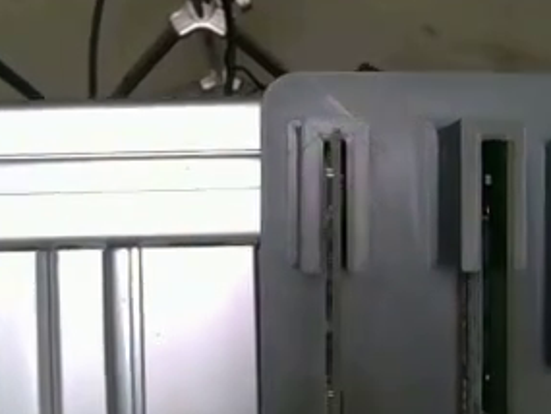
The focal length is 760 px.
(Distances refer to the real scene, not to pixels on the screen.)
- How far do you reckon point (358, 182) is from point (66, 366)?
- Approximately 9.2 centimeters
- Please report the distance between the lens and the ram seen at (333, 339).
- Approximately 19.4 centimeters
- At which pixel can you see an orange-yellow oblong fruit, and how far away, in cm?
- I'd need a view that shows the orange-yellow oblong fruit, and this one doesn't.
